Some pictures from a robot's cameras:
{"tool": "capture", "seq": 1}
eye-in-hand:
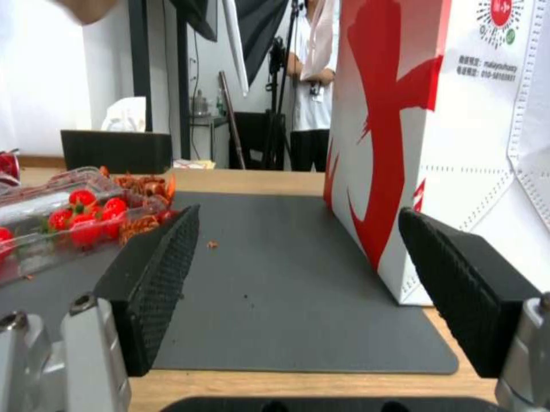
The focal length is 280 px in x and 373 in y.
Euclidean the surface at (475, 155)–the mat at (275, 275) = 198 mm
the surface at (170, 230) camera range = 107 mm
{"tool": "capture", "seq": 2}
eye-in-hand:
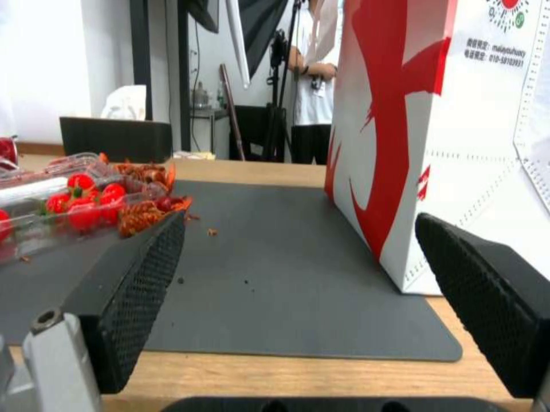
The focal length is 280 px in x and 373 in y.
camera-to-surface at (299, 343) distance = 194 mm
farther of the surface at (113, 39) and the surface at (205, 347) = the surface at (113, 39)
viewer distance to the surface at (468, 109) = 220 mm
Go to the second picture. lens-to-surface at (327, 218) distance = 411 mm
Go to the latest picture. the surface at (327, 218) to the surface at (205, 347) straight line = 262 mm
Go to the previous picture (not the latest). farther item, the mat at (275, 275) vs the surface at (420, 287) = the mat at (275, 275)
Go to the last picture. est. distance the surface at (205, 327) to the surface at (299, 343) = 68 mm
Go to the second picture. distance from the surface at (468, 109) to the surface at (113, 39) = 931 mm
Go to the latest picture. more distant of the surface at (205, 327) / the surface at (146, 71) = the surface at (146, 71)
